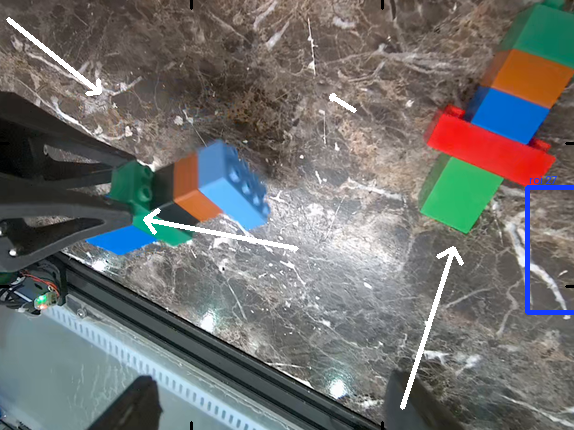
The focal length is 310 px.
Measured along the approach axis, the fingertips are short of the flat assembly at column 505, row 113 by 12 cm.
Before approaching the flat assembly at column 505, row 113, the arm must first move 13 cm right and 6 cm up.
